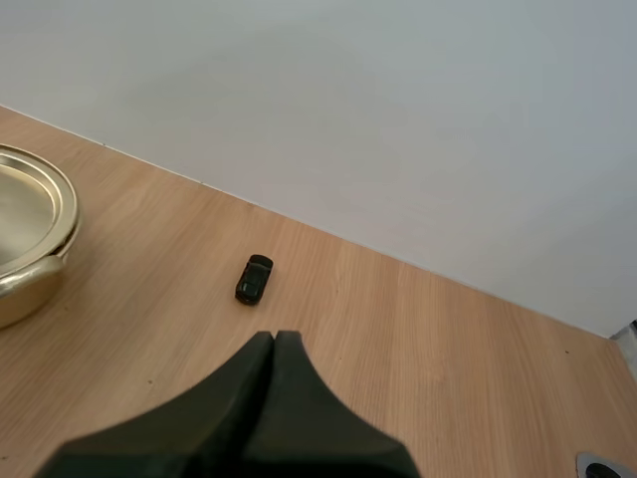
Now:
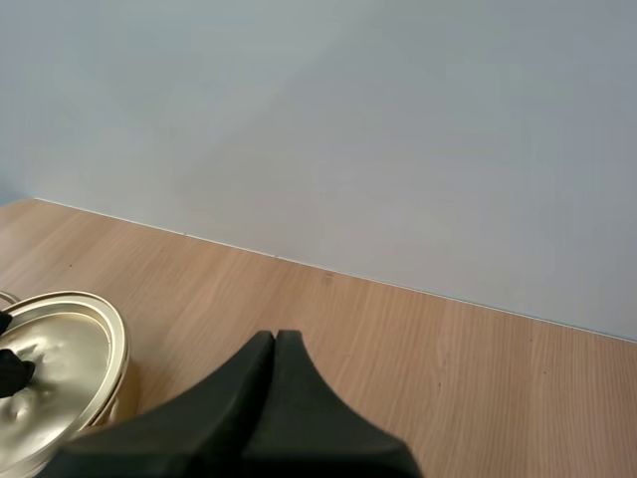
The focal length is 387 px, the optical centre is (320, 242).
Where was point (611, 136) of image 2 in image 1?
[474, 129]
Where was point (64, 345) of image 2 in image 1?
[1, 196]
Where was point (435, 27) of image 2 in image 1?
[397, 23]
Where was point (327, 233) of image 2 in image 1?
[261, 166]
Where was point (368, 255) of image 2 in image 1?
[291, 192]
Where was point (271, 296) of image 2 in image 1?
[198, 212]
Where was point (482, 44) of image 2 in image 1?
[421, 45]
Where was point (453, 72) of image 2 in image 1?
[398, 58]
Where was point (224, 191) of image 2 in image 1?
[173, 107]
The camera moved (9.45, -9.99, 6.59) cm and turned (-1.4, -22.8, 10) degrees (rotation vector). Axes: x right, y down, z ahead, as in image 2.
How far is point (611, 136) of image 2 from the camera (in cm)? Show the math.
In image 1: (474, 129)
Lens distortion: small
Corrected for the turn = (474, 129) rotated by (1.4, 22.8, -10) degrees = (668, 36)
Shift in y = 36 - 136 = -100 px
Pixels from centre = 36 - 242 = -206 px
Depth = (focal length * move down - pixels from centre * move ahead) / shift = (387 * (-9.99) - (-206) * 6.59) / (-100) = (-3866.13 - (-1357.54)) / (-100) = -2508.59 / (-100) = 25.1 cm
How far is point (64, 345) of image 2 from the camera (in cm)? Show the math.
In image 1: (1, 196)
Lens distortion: small
Corrected for the turn = (1, 196) rotated by (1.4, 22.8, -10) degrees = (200, 230)
Shift in x = 200 - 64 = 136 px
Pixels from centre = 200 - 320 = -120 px
Depth = (focal length * move right - pixels from centre * move ahead) / shift = (387 * 9.45 - (-120) * 6.59) / 136 = (3657.15 - (-790.8)) / 136 = 4447.95 / 136 = 32.7 cm
